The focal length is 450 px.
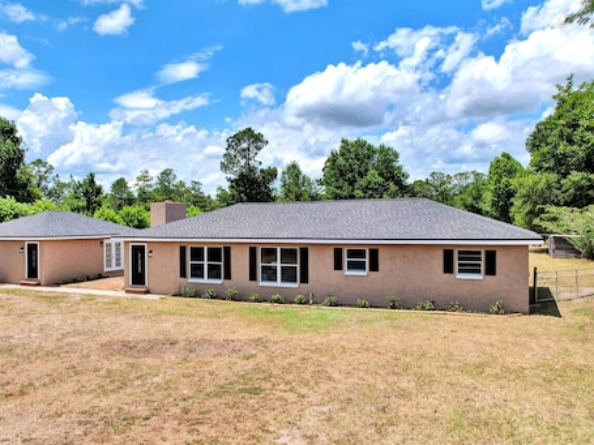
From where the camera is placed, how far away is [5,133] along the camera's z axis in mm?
42061

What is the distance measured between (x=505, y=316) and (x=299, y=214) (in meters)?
8.59

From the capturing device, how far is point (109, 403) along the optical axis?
266 inches

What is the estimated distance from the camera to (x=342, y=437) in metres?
5.88

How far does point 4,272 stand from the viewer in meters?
21.8

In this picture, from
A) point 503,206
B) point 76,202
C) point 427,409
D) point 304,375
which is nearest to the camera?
point 427,409

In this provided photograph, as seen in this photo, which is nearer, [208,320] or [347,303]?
[208,320]

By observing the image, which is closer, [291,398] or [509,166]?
[291,398]

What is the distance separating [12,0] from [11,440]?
57.5ft

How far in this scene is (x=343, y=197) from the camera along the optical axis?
52461mm

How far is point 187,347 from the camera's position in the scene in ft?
33.0

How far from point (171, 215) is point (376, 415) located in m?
18.8

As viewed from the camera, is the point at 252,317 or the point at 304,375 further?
the point at 252,317

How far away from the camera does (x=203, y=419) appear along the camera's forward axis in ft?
20.6

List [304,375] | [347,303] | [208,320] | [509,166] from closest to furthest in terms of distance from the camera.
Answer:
[304,375]
[208,320]
[347,303]
[509,166]

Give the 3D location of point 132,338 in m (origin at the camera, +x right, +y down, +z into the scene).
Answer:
(-4.12, 2.90, 10.87)

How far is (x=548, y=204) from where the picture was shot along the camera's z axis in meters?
39.2

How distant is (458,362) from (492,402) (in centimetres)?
214

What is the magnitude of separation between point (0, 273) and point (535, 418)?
78.9ft

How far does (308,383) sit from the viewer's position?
25.9ft

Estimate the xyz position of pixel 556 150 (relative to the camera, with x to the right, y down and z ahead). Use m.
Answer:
(21.96, -6.10, 40.44)

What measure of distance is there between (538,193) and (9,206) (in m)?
40.9

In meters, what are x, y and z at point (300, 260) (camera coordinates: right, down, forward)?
(0.11, 1.39, 16.46)
